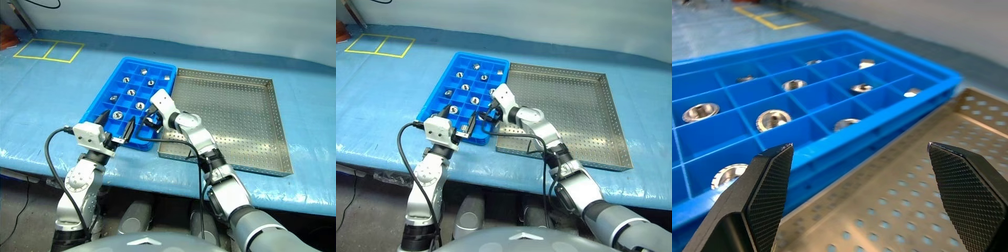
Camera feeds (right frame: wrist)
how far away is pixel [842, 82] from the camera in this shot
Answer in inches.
11.4 in

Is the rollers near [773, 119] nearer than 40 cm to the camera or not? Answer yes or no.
yes

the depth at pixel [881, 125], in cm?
19.1 cm

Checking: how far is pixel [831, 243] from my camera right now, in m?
0.158 m

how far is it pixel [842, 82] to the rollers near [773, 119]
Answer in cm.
11.2 cm

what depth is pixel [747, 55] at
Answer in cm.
29.1 cm

